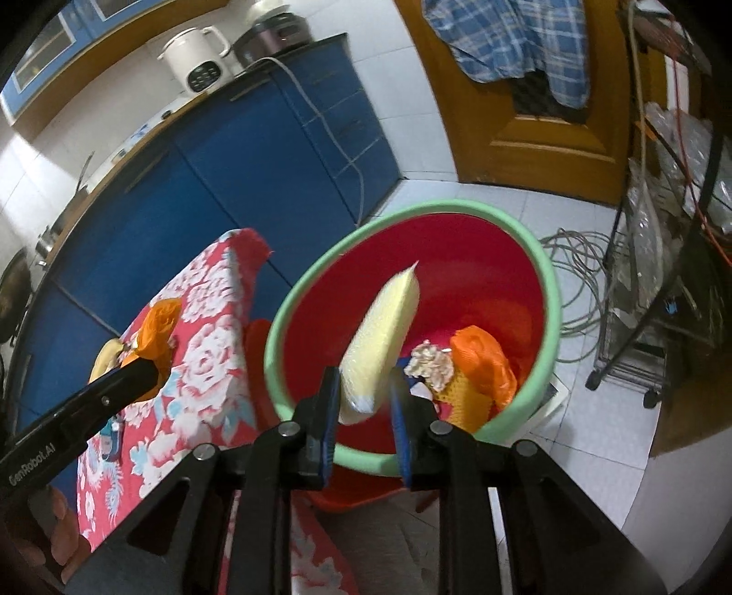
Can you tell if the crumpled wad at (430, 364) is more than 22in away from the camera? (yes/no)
No
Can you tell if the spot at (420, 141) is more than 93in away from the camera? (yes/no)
No
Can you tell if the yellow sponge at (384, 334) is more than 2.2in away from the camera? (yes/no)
Yes
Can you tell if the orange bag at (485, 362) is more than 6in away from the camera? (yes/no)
Yes
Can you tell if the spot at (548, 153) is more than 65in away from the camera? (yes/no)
No
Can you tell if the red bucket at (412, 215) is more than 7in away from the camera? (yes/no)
Yes
